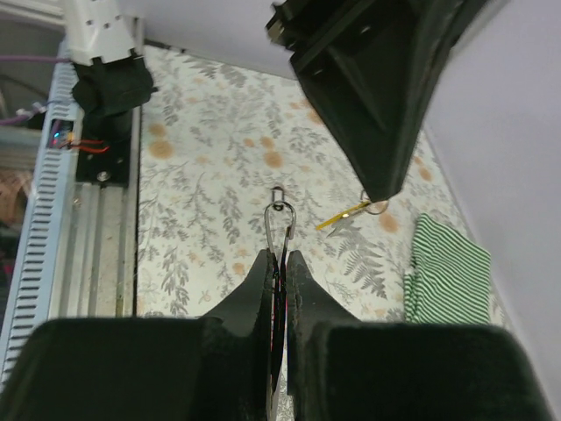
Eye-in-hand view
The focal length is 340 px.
Q1. How far is pixel (x=299, y=59) to pixel (x=444, y=146)?
[A] 1225 mm [B] 841 mm [C] 396 mm [D] 577 mm
A1. B

Q2. Depth reading at pixel (x=299, y=59)?
[A] 365 mm [B] 170 mm
A2. B

Q3. Which one is deeper in the image, pixel (x=444, y=146) or pixel (x=341, y=232)?
[A] pixel (x=341, y=232) [B] pixel (x=444, y=146)
A3. B

